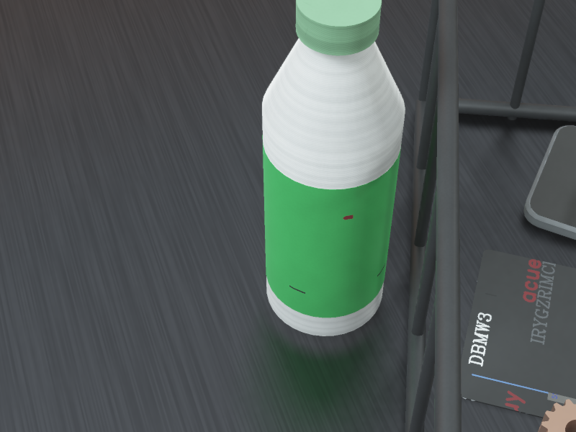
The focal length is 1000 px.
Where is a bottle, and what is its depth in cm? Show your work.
Pixel: (330, 169)
Endpoints: (263, 168), (397, 168)
Size in the image = 397 - 263 = 134 px
True size ≈ 5.3 cm
Depth = focal length · true size / size in the image = 1000 · 5.3 / 134 = 39.6 cm
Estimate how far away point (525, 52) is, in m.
0.52
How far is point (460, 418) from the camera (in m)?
0.30
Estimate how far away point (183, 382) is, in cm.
44.7
